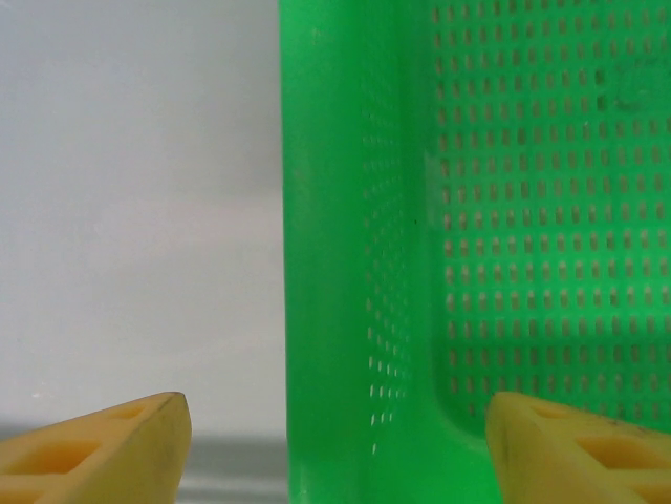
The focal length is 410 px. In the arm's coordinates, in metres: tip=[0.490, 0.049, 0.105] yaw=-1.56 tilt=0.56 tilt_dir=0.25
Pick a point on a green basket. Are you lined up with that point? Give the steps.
Green basket: at (346, 263)
Where the gripper would land: (338, 412)
Offset right in the image ≈ 0.002 m
Offset up in the image ≈ 0.033 m
Image right, in the arm's axes = (cos(yaw), sin(yaw)) = (cos(-1.56), sin(-1.56)) = (0.011, -1.000)
Image up, in the arm's axes = (-sin(yaw), cos(yaw)) = (1.000, 0.011)
Move = offset right * image right + offset up * image up = 0.002 * (0.011, -1.000) + 0.033 * (1.000, 0.011) = (0.033, -0.002) m
Goal = tip + move = (0.490, 0.049) + (0.033, -0.002) = (0.523, 0.047) m
Distance to move = sqrt(0.033^2 + (-0.002)^2) = 0.033 m
Lined up (within 0.02 m)? 0.033 >= 0.02, so no
